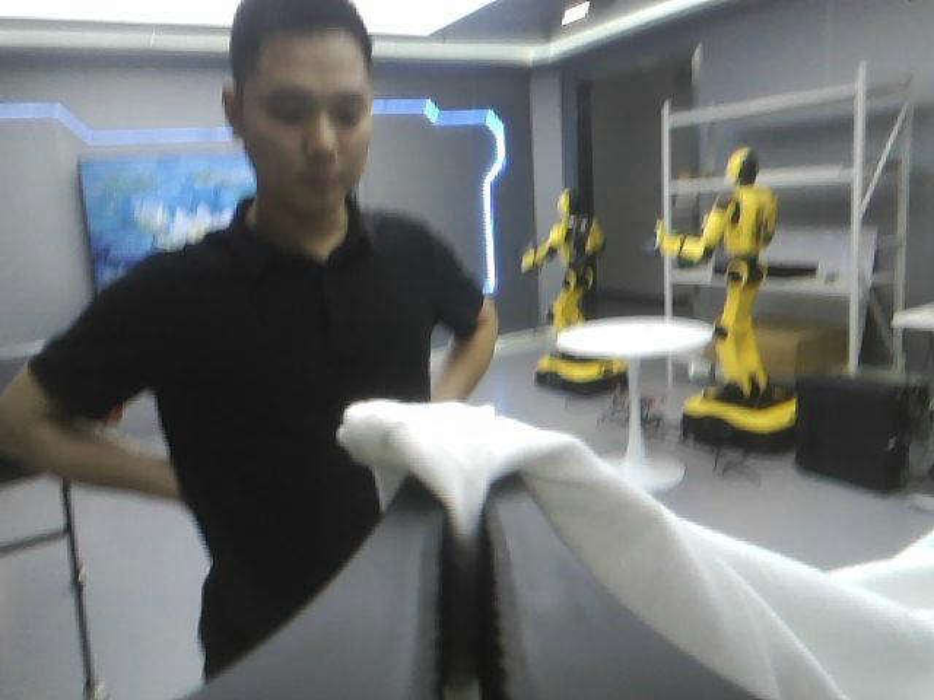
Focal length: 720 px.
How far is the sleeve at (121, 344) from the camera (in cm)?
73.0
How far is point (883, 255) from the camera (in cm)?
367.5
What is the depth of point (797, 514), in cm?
275.2
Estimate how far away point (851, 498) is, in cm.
284.4
